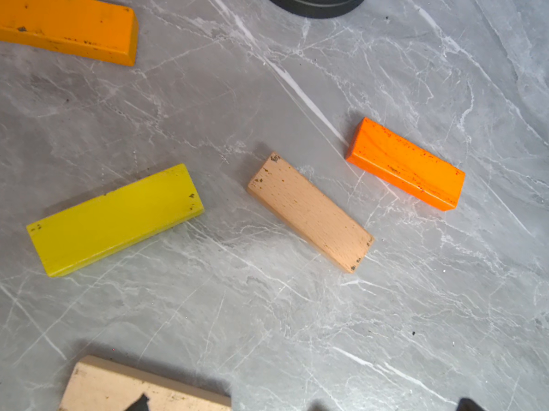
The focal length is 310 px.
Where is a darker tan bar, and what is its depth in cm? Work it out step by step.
Pixel: (311, 212)
Edges: (258, 169), (363, 257)
Apparent span = √((363 − 258)² + (257 − 169)²) = 137 px
Physical span ≈ 8.8 cm
Distance = focal length × physical span / apparent span = 310 × 8.8 / 137 = 19.9 cm
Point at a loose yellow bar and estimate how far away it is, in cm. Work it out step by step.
Pixel: (115, 219)
Edges: (105, 194), (127, 247)
Apparent span = √((127 − 105)² + (247 − 194)²) = 57 px
Physical span ≈ 3.1 cm
Distance = focal length × physical span / apparent span = 310 × 3.1 / 57 = 16.9 cm
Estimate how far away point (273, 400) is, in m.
0.205
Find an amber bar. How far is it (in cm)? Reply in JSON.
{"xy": [45, 16], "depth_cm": 17.9}
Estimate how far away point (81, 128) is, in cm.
19.1
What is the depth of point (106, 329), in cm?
18.6
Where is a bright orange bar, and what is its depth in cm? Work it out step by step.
Pixel: (406, 164)
Edges: (353, 137), (460, 194)
Apparent span = √((460 − 353)² + (194 − 137)²) = 121 px
Physical span ≈ 9.0 cm
Distance = focal length × physical span / apparent span = 310 × 9.0 / 121 = 23.1 cm
